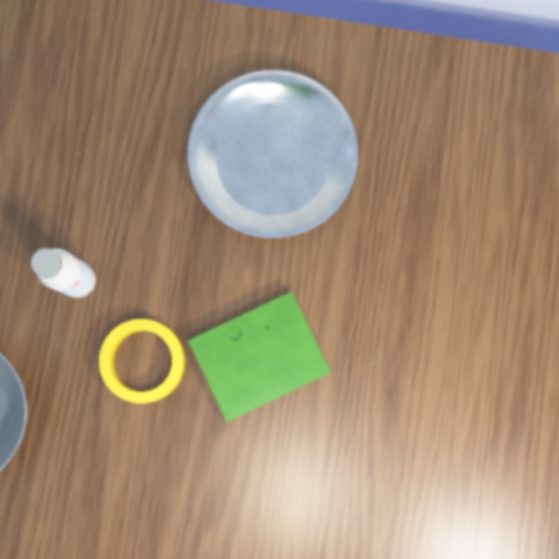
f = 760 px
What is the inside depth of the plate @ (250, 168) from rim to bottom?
2.2 cm
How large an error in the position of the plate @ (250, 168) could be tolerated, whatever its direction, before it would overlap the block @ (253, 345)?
6.6 cm
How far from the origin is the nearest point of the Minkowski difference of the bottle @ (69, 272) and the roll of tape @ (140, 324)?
5.9 cm
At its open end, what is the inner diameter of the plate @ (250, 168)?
19.8 cm
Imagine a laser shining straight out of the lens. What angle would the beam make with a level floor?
82 degrees
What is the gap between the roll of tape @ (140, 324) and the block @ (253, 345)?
1.1 cm
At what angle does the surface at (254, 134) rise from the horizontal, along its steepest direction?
0 degrees
